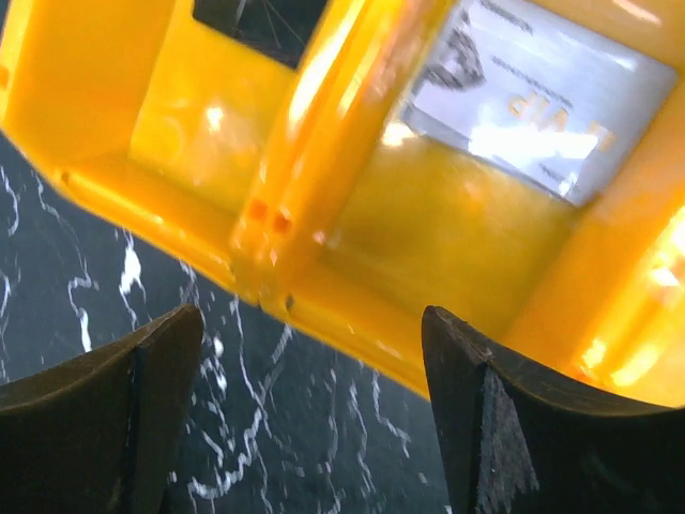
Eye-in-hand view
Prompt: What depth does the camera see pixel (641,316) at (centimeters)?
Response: Around 14.2 centimeters

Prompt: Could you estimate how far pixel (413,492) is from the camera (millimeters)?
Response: Around 262 millimeters

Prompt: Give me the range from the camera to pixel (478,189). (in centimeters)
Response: Around 21.3 centimeters

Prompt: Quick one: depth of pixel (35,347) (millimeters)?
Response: Around 297 millimeters

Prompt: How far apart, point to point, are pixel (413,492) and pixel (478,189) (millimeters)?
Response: Around 173 millimeters

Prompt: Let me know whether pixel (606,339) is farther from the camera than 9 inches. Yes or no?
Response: No

